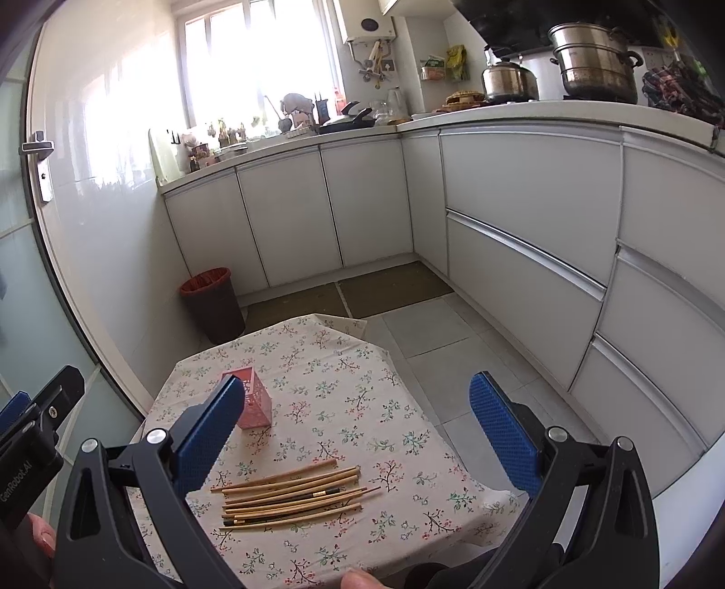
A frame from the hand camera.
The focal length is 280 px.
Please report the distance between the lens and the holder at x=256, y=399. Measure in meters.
0.457
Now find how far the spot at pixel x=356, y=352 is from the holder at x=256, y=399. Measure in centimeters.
26.4
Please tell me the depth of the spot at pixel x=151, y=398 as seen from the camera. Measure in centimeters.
58.6
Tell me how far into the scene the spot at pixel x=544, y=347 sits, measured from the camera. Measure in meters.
0.666
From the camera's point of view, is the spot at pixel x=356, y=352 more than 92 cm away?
No.
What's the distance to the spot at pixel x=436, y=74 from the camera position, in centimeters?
117.5
